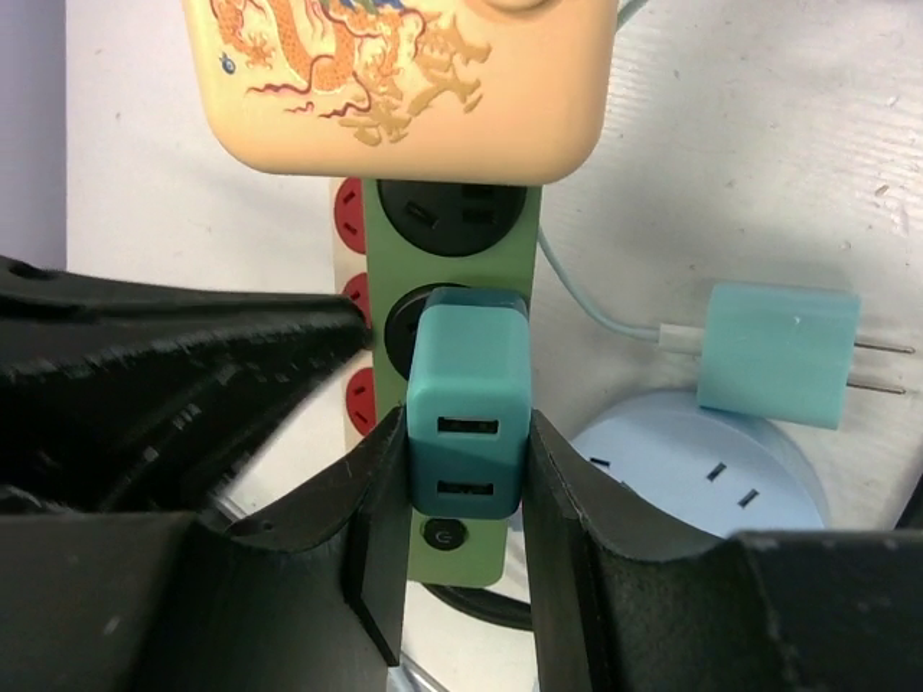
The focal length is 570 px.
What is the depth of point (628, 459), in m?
0.20
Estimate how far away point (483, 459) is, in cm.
12.3
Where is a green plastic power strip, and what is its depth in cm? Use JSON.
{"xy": [401, 267], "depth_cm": 14.6}
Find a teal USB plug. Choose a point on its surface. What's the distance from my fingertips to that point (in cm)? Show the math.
Where the fingertips would meet: pixel (467, 423), depth: about 14.9 cm
Teal USB plug: pixel (469, 388), depth: about 11.6 cm
Forward = object depth - fingertip depth = 11.6 - 14.9 = -3.3 cm
Right of the fingertips: about 0.1 cm
Down from the fingertips: about -1.1 cm
Total distance = sqrt(forward^2 + right^2 + down^2) = sqrt((-3.3)^2 + 0.1^2 + (-1.1)^2) = 3.5 cm
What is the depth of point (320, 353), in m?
0.15
